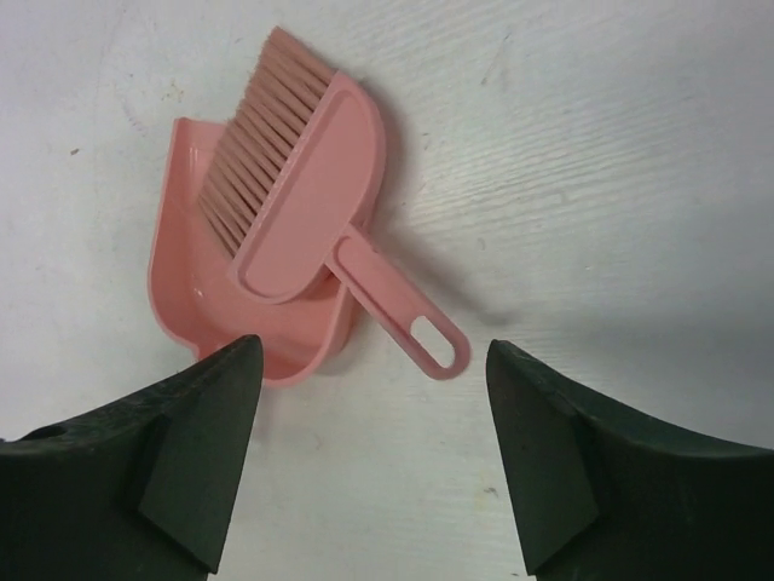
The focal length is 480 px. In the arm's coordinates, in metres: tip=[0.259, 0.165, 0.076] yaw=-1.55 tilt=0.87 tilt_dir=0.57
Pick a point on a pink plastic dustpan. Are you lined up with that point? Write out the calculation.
Pink plastic dustpan: at (202, 309)
Where the gripper would land if it went straight down: (445, 317)
Gap right in the image ≈ -0.175 m
Gap up in the image ≈ -0.019 m
Image right, in the arm's axes = (cos(yaw), sin(yaw)) = (cos(-1.55), sin(-1.55)) = (0.021, -1.000)
Image up, in the arm's axes = (-sin(yaw), cos(yaw)) = (1.000, 0.021)
Move = gap right × image right + gap up × image up = -0.175 × (0.021, -1.000) + (-0.019) × (1.000, 0.021) = (-0.023, 0.175) m
Target = tip + move = (0.259, 0.165) + (-0.023, 0.175) = (0.236, 0.340) m
Distance to move = √((-0.023)² + 0.175²) = 0.177 m
Lined up (within 0.02 m)? 0.177 ≥ 0.02, so no
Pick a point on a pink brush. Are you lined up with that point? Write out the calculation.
Pink brush: at (294, 176)
Where the gripper would land if it went straight down: (445, 317)
Gap right in the image ≈ -0.084 m
Gap up in the image ≈ 0.059 m
Image right, in the arm's axes = (cos(yaw), sin(yaw)) = (cos(-1.55), sin(-1.55)) = (0.021, -1.000)
Image up, in the arm's axes = (-sin(yaw), cos(yaw)) = (1.000, 0.021)
Move = gap right × image right + gap up × image up = -0.084 × (0.021, -1.000) + 0.059 × (1.000, 0.021) = (0.057, 0.085) m
Target = tip + move = (0.259, 0.165) + (0.057, 0.085) = (0.316, 0.250) m
Distance to move = √(0.057² + 0.085²) = 0.102 m
Lined up (within 0.02 m)? 0.102 ≥ 0.02, so no
